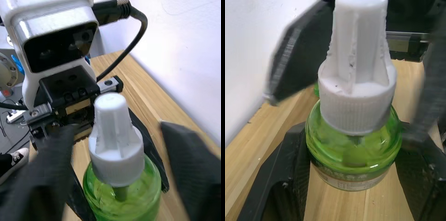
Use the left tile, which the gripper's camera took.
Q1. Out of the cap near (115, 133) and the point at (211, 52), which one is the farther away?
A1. The point at (211, 52) is more distant.

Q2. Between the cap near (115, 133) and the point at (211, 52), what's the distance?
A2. I get 27.3 centimeters.

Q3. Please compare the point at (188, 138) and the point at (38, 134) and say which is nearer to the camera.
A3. Closer: the point at (188, 138)

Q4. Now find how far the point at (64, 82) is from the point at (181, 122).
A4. Around 26.5 centimeters.

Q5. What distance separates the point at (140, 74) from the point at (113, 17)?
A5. Roughly 36.2 centimeters.

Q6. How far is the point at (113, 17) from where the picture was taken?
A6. Maybe 11.5 centimeters.

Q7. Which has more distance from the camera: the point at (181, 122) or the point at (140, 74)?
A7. Looks like the point at (140, 74).

